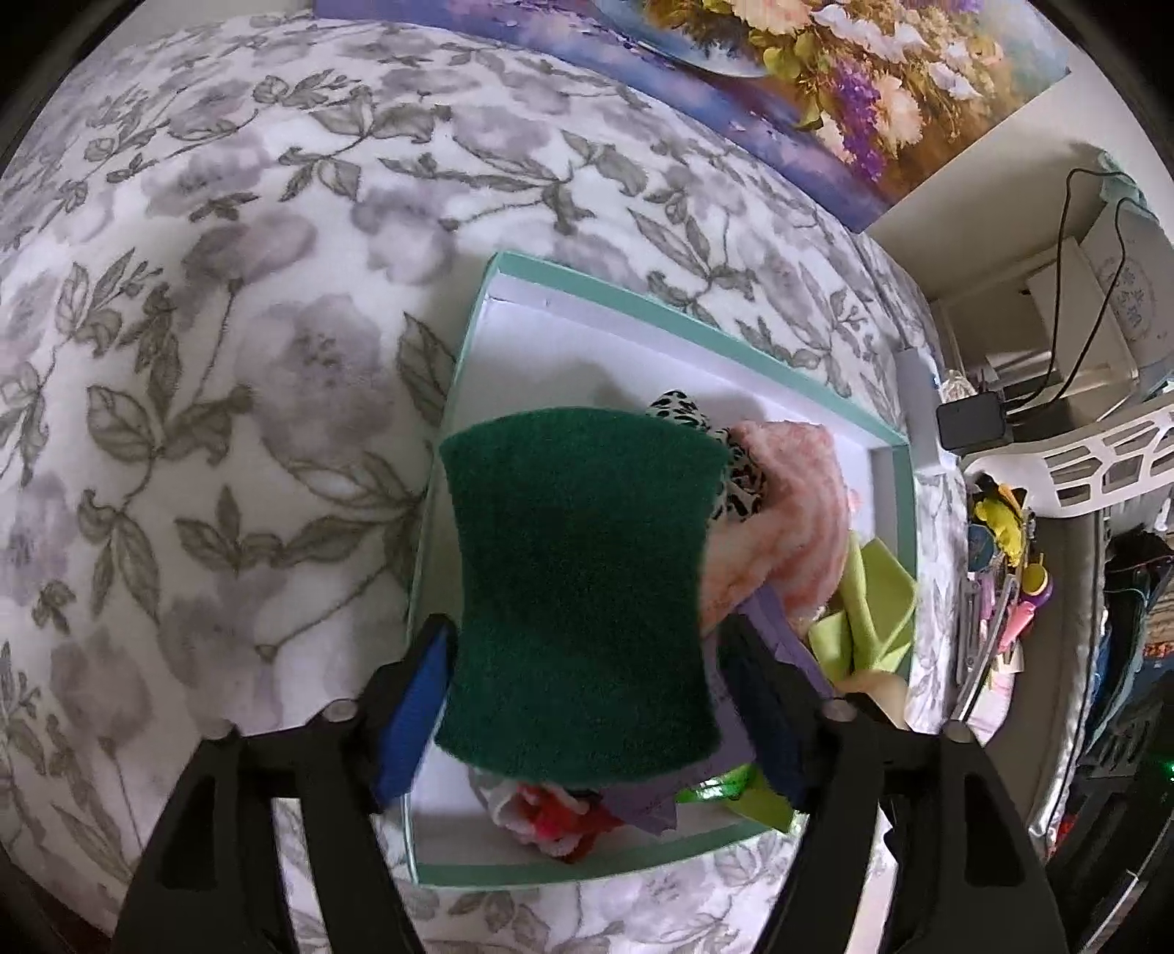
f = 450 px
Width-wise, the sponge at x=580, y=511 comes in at 2.3 inches.
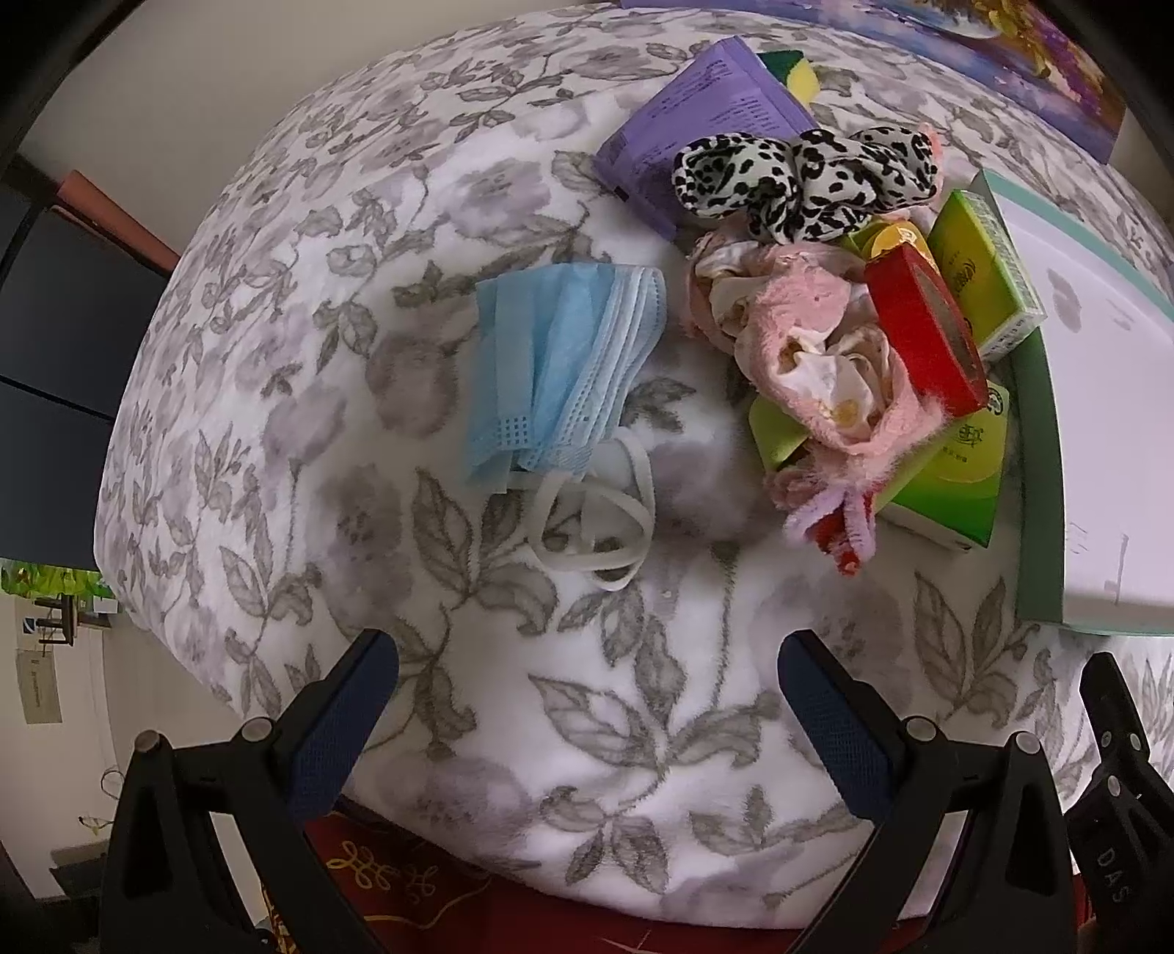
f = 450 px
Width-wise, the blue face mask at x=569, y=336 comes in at 2.1 inches.
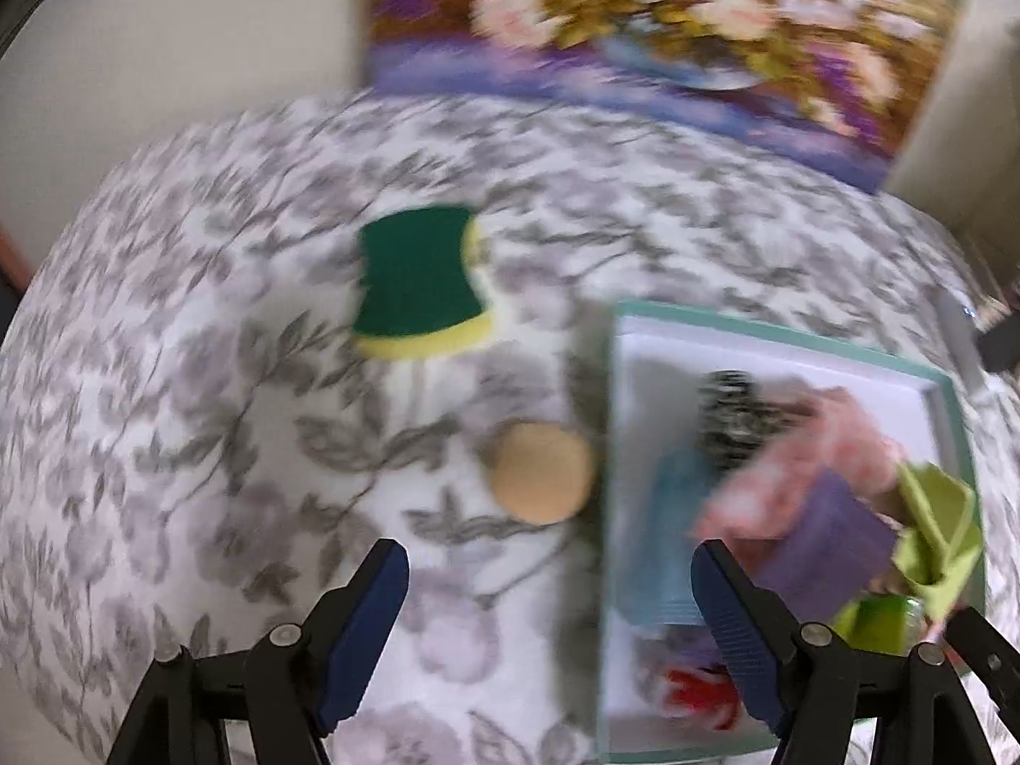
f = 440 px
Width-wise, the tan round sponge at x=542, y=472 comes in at 1.9 inches.
